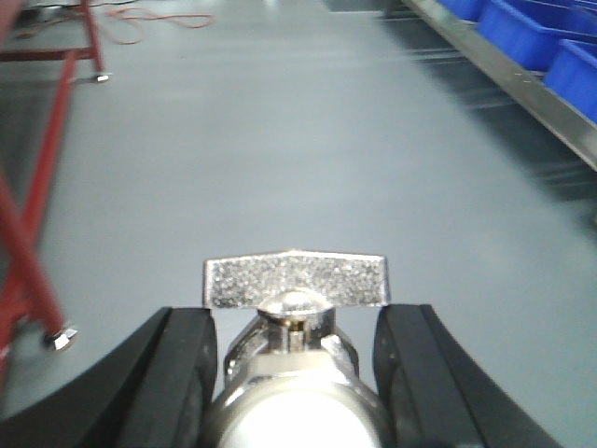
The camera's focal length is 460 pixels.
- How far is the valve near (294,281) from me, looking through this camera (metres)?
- ~0.136 metres
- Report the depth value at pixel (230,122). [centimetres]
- ~205.4 centimetres
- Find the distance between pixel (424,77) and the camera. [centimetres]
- ~251.9 centimetres
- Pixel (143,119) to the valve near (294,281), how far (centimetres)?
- ~203.4 centimetres
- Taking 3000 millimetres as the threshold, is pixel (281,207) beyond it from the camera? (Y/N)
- N
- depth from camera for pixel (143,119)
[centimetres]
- ~202.8 centimetres
